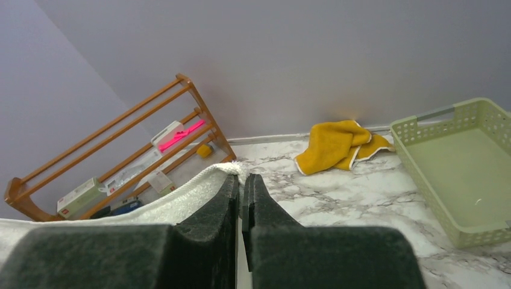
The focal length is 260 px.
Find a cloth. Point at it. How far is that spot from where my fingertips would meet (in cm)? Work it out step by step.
Where the fingertips would meet: at (245, 178), depth ≈ 14.9 cm
Cloth: at (343, 144), depth ≈ 68.2 cm
Forward = object depth - fingertip depth = 68.2 - 14.9 = 53.3 cm
Right of the fingertips ≈ 23.1 cm
Down from the fingertips ≈ -2.4 cm
Total distance = sqrt(forward^2 + right^2 + down^2) = sqrt(53.3^2 + 23.1^2 + (-2.4)^2) = 58.1 cm
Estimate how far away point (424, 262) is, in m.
0.46
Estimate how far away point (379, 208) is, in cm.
56.1
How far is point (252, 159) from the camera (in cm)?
83.6
